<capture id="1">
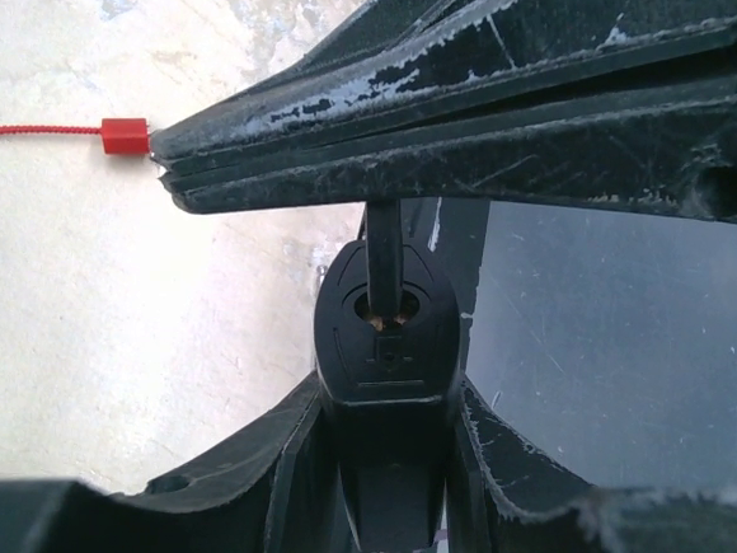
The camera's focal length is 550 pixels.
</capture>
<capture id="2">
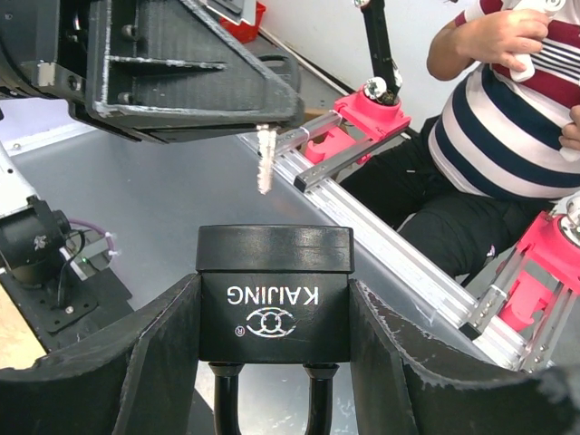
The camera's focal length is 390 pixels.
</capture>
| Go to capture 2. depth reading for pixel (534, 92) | 73 centimeters |
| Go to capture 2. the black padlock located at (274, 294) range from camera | 13 centimeters |
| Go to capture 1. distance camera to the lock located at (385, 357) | 10 centimeters |
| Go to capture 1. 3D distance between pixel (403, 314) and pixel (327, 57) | 5 centimeters |
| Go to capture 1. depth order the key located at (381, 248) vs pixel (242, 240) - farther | pixel (242, 240) |
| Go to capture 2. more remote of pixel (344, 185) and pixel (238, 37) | pixel (238, 37) |
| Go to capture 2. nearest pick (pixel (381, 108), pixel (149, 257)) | pixel (149, 257) |
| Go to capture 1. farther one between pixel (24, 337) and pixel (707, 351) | pixel (707, 351) |
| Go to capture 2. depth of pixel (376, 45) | 91 centimeters |
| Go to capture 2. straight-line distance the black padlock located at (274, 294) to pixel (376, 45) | 91 centimeters |
